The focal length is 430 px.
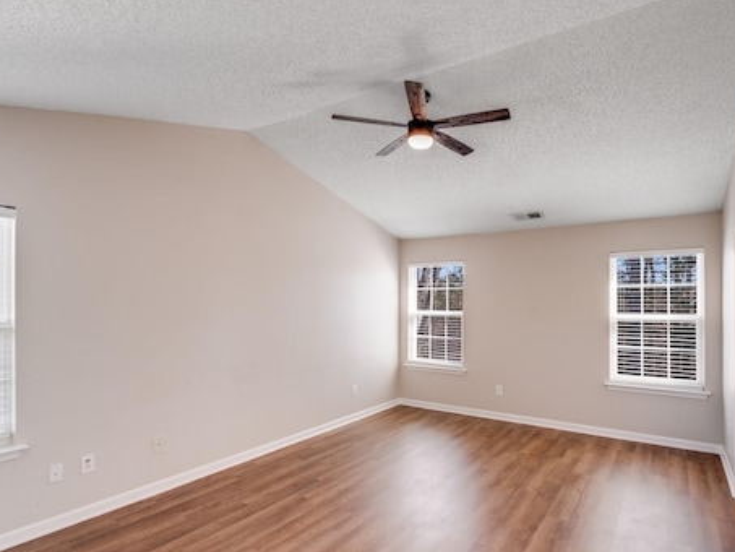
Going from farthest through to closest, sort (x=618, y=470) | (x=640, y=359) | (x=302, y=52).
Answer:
(x=640, y=359), (x=618, y=470), (x=302, y=52)

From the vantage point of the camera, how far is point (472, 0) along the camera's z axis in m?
2.00

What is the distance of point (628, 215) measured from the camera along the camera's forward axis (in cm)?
432

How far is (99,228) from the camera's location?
3289mm

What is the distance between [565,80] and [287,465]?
12.3 feet

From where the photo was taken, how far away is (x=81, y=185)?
3.22 meters

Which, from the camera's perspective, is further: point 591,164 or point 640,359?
point 640,359

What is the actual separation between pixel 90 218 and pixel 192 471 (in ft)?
6.93

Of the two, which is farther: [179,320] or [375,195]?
[375,195]

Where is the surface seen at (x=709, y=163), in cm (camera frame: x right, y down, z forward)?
(273, -89, 318)

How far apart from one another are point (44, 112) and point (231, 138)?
4.34ft

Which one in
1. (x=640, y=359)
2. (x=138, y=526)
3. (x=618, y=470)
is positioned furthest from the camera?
(x=640, y=359)

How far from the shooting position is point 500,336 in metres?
5.28

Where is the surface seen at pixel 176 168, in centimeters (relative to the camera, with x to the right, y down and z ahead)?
(-151, -85, 373)

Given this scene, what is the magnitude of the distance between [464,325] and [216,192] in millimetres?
3388

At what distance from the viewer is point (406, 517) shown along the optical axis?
288cm

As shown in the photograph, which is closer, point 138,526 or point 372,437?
point 138,526

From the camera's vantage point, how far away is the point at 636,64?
2420 millimetres

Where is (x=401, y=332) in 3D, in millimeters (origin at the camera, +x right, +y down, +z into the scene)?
(533, 831, 6197)

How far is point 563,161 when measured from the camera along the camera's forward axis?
3581mm

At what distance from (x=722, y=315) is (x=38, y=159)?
5.60 metres

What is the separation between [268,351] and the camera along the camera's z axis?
14.2 ft

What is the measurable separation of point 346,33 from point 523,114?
1.47 meters
